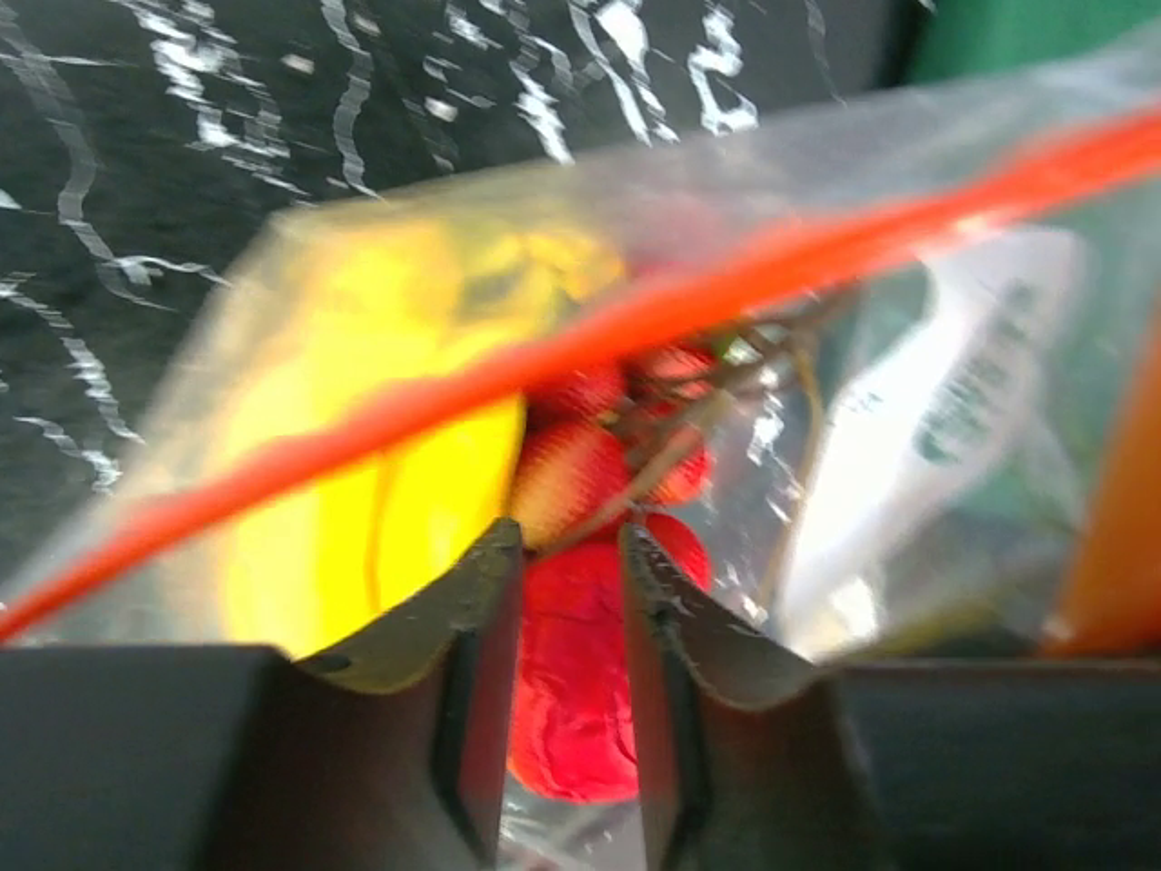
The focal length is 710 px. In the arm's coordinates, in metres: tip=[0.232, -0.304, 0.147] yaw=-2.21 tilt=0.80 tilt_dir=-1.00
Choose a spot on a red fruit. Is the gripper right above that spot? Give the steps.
Red fruit: pixel (570, 470)
Spot straight below the gripper: (516, 492)
Error right in the picture ≈ 0.014 m
Error up in the picture ≈ 0.006 m
Picture right, in the arm's axes = (cos(yaw), sin(yaw)) = (cos(-2.21), sin(-2.21)) = (-0.597, -0.803)
Picture up, in the arm's axes = (-sin(yaw), cos(yaw)) = (0.803, -0.597)
Move = error right × picture right + error up × picture up = 0.014 × (-0.597, -0.803) + 0.006 × (0.803, -0.597) = (-0.004, -0.015) m
Goal = tip + move = (0.232, -0.304) + (-0.004, -0.015) = (0.228, -0.319) m
Distance to move = √((-0.004)² + (-0.015)²) = 0.016 m
Lined up (within 0.02 m)? 0.016 < 0.02, so yes
